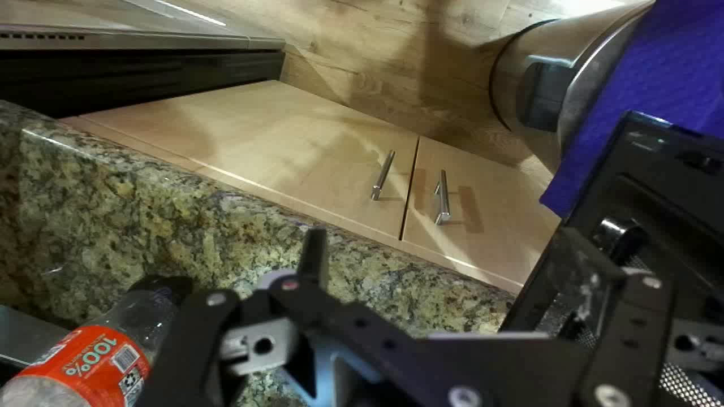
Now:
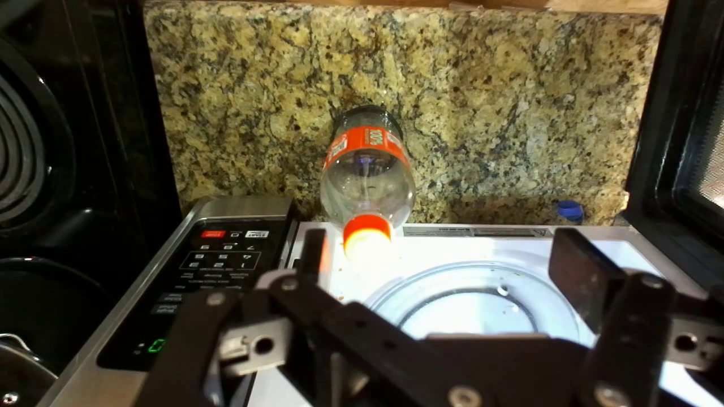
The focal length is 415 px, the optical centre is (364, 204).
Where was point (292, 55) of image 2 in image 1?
[113, 202]
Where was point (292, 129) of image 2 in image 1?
[102, 266]
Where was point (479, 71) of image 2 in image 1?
hidden
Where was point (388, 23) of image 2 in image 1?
[213, 208]
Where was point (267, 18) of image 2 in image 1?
[95, 161]
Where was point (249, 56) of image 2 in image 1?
[71, 187]
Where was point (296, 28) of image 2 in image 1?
[121, 180]
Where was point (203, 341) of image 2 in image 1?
on the gripper
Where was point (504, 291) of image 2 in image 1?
out of view
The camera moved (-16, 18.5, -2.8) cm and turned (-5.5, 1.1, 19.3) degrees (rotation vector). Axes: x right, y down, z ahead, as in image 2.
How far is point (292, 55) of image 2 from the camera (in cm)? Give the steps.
In image 1: (113, 202)
Lens distortion: small
Corrected for the turn = (113, 202) rotated by (5.5, -1.1, -19.3) degrees = (110, 248)
Disparity in y = 248 - 55 = 193 px
Pixels from centre = 248 - 204 = 44 px
Depth = (focal length * move down - pixels from centre * move ahead) / disparity = (415 * 18.5 - 44 * (-2.8)) / 193 = (7677.5 - (-123.2)) / 193 = 7800.7 / 193 = 40.4 cm
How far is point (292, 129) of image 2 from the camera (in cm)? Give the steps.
In image 1: (102, 266)
Lens distortion: small
Corrected for the turn = (102, 266) rotated by (5.5, -1.1, -19.3) degrees = (125, 310)
Disparity in y = 310 - 129 = 181 px
Pixels from centre = 310 - 204 = 106 px
Depth = (focal length * move down - pixels from centre * move ahead) / disparity = (415 * 18.5 - 106 * (-2.8)) / 181 = (7677.5 - (-296.8)) / 181 = 7974.3 / 181 = 44.1 cm
